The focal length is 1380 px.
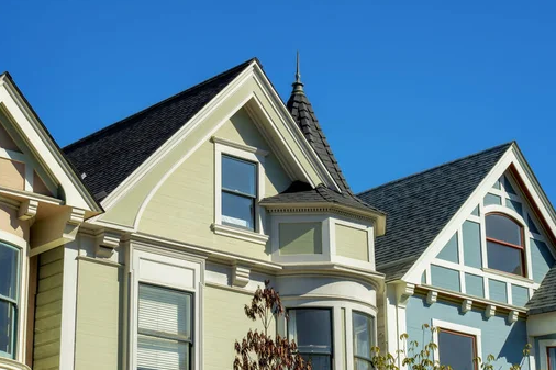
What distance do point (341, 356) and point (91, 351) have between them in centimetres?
487

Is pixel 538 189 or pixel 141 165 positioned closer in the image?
pixel 141 165

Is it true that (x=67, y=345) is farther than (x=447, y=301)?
No

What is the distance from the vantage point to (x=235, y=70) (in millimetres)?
26269

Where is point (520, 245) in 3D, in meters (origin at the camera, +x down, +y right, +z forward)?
(1.34, 5.37, 30.54)

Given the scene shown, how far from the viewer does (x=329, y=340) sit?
2513 centimetres

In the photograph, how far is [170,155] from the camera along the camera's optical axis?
2459 centimetres

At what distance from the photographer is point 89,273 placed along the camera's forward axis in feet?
75.3

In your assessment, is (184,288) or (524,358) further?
(524,358)

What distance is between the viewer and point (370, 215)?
26369mm

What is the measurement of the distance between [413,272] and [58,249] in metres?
7.99

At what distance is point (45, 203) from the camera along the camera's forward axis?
71.9 feet

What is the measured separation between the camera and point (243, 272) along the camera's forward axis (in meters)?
24.8

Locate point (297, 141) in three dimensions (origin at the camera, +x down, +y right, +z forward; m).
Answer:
(-0.84, 0.37, 26.32)

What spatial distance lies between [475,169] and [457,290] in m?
3.45

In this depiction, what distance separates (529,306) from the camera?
97.6 feet

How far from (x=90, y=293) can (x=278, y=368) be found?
12.6 ft

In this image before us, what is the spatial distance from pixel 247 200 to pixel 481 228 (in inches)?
252

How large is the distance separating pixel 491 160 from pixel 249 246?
25.2ft

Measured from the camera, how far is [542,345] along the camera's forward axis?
97.0 feet

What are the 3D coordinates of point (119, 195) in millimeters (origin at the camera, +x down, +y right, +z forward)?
(187, -2697, 23445)
